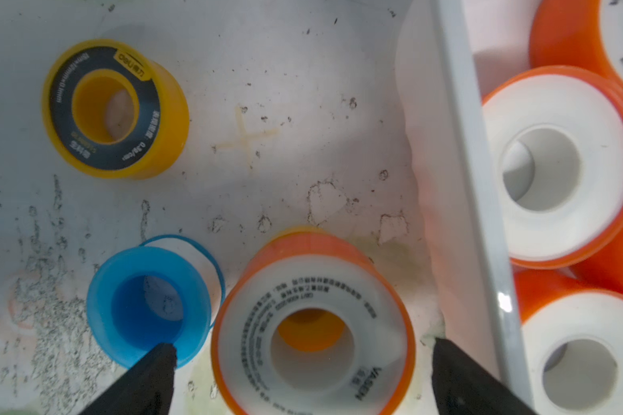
Question: To remove the blue spool near (128, 328) from the shot by discarding one half, right or left, which half goes?
Answer: left

Question: If this image were projected onto a thin screen and watched from behind the screen, would the blue spool near (128, 328) appear to the left or right of the white-faced orange spool near (599, 349)?
Answer: right

Question: In the camera image, which one lacks the other on its left side: the black-faced yellow spool near (115, 108) or the white-faced orange spool near (599, 349)?
Answer: the black-faced yellow spool

Question: Does a rightward nudge carry the black-faced yellow spool near (115, 108) away from the centre or toward the centre of the image?
Answer: toward the centre

Question: Suppose you tipped the photo onto its side so its top edge faced right. Which of the black-faced yellow spool near (115, 108) or the blue spool near (128, 328) would sit nearer the left edge?
Answer: the blue spool

